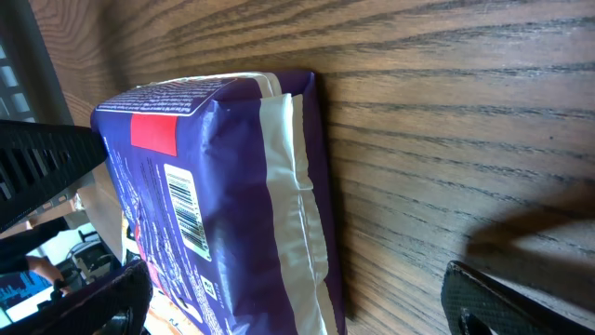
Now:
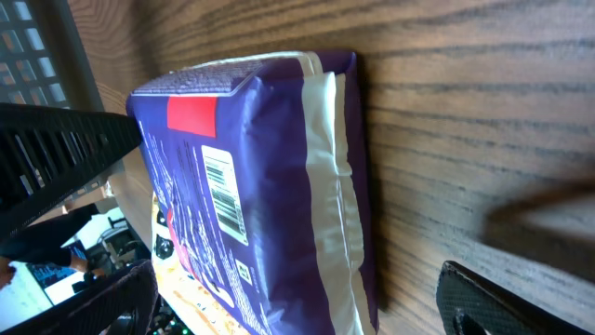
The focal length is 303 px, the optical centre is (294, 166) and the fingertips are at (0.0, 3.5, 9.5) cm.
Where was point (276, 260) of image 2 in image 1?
[240, 275]
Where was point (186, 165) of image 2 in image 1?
[150, 182]
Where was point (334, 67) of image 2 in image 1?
[292, 87]
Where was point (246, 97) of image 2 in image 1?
[204, 118]
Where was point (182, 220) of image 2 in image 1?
[148, 236]
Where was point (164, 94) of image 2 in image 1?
[127, 111]
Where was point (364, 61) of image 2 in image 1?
[323, 80]
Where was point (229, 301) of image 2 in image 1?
[197, 317]
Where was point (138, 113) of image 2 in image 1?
[103, 128]
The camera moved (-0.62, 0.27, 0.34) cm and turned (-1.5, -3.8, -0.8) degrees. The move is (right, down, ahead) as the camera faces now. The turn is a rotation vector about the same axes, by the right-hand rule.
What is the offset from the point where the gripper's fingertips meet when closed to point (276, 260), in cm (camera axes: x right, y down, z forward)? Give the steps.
Same point in image 1: (240, 275)
Lens distortion: small
Without the rotation = (240, 275) rotated by (1.5, 3.8, 0.8) degrees = (259, 265)
Parallax in x = 259 - 276 = -17 px
Pixels from centre = 259 - 294 = -35 px
Depth = (focal length * move right - pixels from centre * move ahead) / parallax = (303 * (-0.62) - (-35) * 0.34) / (-17) = (-187.86 - (-11.9)) / (-17) = -175.96 / (-17) = 10.4 cm
Right of the camera = (x - centre x) * depth / focal length = (276 - 294) * 10.4 / 303 = -0.6 cm
Down from the camera = (y - centre y) * depth / focal length = (260 - 166) * 10.4 / 303 = 3.2 cm
From the fingertips = (right, down, depth) - fingertips = (-0.6, 3.2, 10.4) - (0.0, 3.5, 9.5) = (-0.6, -0.3, 0.9) cm
Would closing now pinch that exact spot? maybe
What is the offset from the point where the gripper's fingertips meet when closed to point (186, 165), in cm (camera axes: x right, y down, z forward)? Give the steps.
Same point in image 1: (150, 182)
Lens distortion: small
Without the rotation = (150, 182) rotated by (1.5, 3.8, 0.8) degrees = (174, 172)
Parallax in x = 174 - 186 = -12 px
Pixels from centre = 174 - 294 = -120 px
Depth = (focal length * move right - pixels from centre * move ahead) / parallax = (303 * (-0.62) - (-120) * 0.34) / (-12) = (-187.86 - (-40.8)) / (-12) = -147.06 / (-12) = 12.3 cm
Right of the camera = (x - centre x) * depth / focal length = (186 - 294) * 12.3 / 303 = -4.4 cm
Down from the camera = (y - centre y) * depth / focal length = (165 - 166) * 12.3 / 303 = 0.0 cm
From the fingertips = (right, down, depth) - fingertips = (-4.4, 0.0, 12.3) - (0.0, 3.5, 9.5) = (-4.4, -3.5, 2.8) cm
Would closing now pinch that exact spot? no
